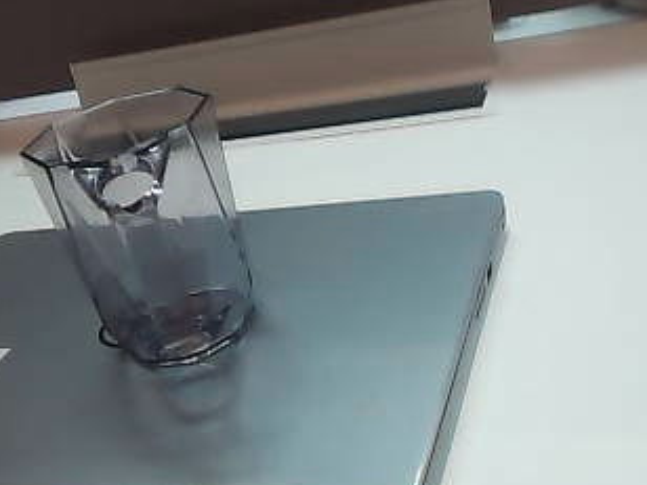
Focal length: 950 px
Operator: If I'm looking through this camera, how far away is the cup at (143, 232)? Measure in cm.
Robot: 38.0 cm
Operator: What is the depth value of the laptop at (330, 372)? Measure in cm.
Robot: 38.5 cm
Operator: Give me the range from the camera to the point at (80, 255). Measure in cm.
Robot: 39.3 cm
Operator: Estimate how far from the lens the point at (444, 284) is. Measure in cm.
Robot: 42.3 cm
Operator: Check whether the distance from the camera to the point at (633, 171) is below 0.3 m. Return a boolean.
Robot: false
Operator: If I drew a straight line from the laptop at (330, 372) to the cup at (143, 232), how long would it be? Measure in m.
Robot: 0.094 m
